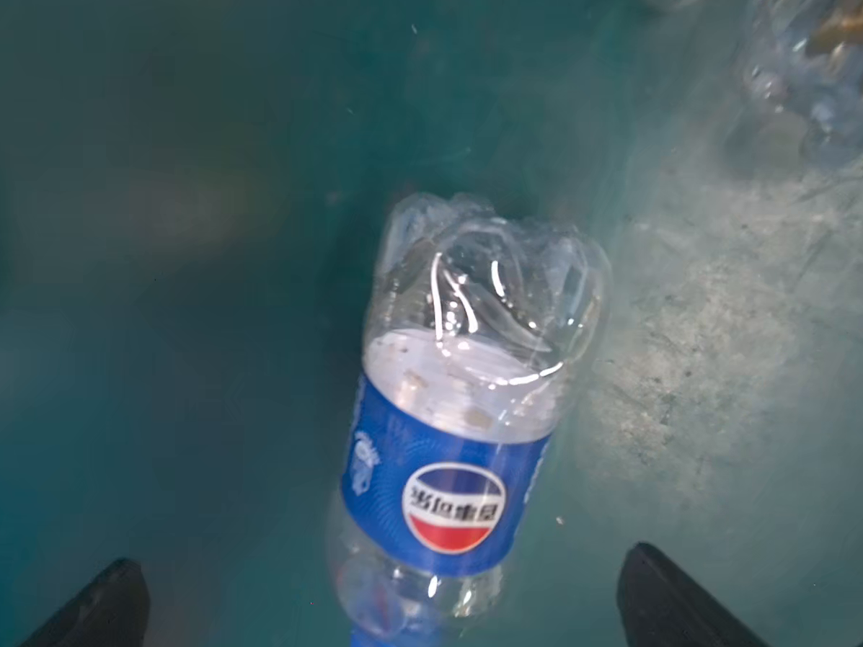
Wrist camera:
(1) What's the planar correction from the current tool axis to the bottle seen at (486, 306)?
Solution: right by 1.1 inches, up by 1.4 inches
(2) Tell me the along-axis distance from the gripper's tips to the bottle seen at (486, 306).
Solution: 1.4 inches
